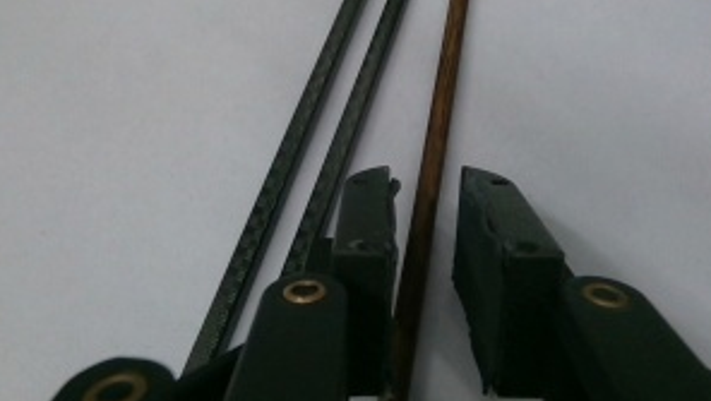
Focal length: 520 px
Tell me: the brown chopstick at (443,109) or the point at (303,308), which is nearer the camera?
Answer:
It looks like the point at (303,308) is nearer.
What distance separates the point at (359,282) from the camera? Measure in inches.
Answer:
Looks like 2.8 inches.
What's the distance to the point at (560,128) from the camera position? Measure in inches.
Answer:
I'd say 4.8 inches.
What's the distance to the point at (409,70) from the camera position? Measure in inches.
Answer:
The point at (409,70) sits about 5.2 inches away.
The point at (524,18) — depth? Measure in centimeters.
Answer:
The camera is 13.3 centimeters from the point at (524,18).
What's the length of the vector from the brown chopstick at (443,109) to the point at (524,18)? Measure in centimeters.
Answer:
Close to 3.5 centimeters.
